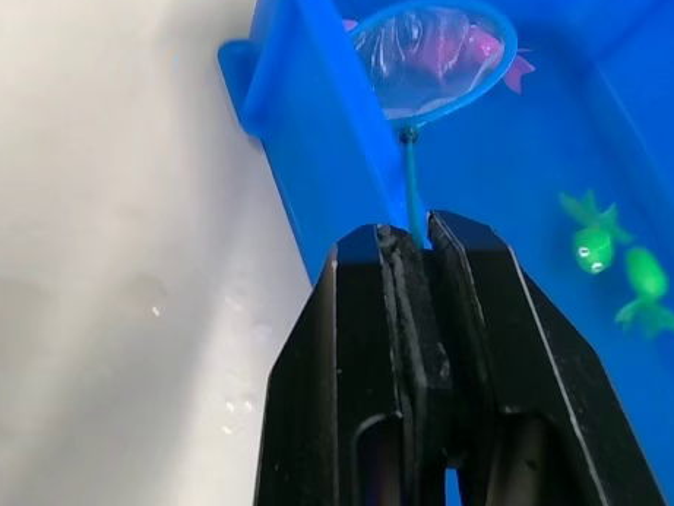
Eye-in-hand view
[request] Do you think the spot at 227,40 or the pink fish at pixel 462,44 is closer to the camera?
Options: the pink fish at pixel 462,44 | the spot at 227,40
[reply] the pink fish at pixel 462,44
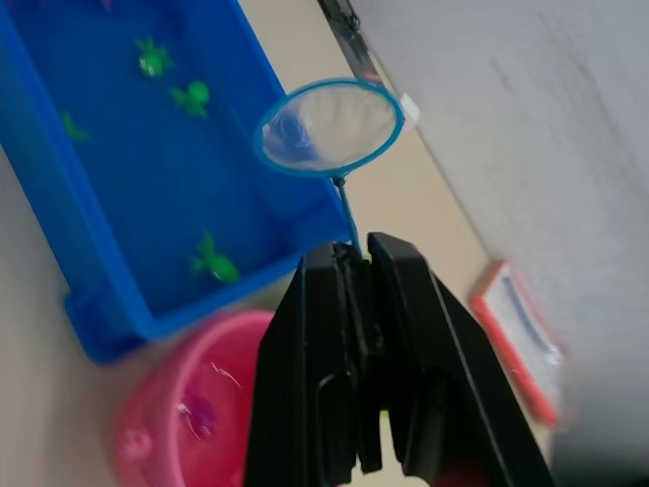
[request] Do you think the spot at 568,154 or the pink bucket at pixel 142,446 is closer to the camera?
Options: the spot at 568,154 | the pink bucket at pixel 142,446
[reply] the pink bucket at pixel 142,446
